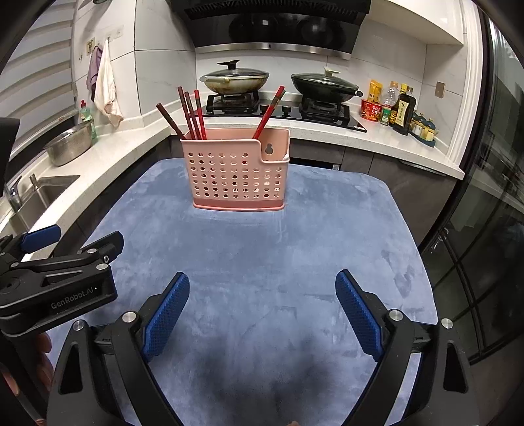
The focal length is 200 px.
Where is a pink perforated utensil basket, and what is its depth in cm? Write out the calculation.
Location: (237, 172)
Endpoints: (186, 169), (287, 169)
Size in the image = 287 − 186 = 101 px
Real size ≈ 18.0 cm
Depth = focal length × real size / size in the image = 200 × 18.0 / 101 = 35.6 cm
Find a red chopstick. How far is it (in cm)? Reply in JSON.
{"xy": [281, 90], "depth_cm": 28.2}
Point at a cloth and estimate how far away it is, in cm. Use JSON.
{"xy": [113, 114], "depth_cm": 60.2}
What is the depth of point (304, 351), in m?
0.212
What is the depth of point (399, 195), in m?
0.751
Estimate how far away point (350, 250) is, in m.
0.330
